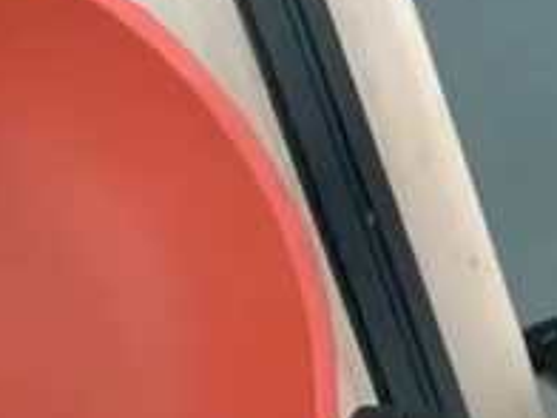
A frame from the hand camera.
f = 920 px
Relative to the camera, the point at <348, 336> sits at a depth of 23.4 centimetres.
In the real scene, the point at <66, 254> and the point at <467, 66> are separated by 85.9 centimetres, point to point.
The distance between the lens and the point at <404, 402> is 24.5 centimetres.
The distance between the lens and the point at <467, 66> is 98.2 centimetres.
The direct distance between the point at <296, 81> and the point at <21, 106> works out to 9.0 centimetres.
